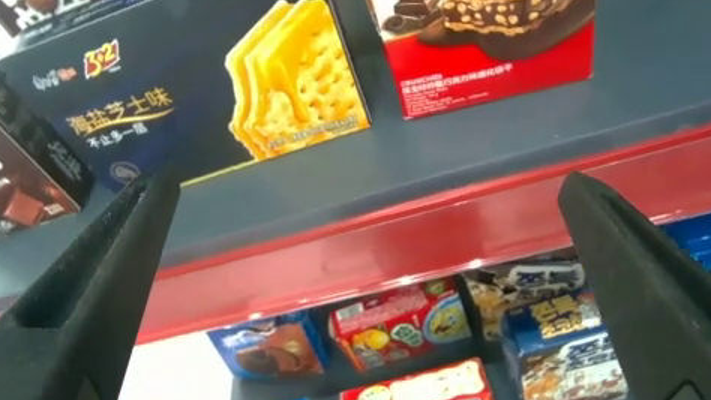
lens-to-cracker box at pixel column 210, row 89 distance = 10.0 in.
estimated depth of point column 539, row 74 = 10.2 in.
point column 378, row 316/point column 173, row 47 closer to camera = Point column 173, row 47.
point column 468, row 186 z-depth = 9.4 in.
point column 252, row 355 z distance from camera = 24.1 in.
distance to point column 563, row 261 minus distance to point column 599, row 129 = 9.7 in.
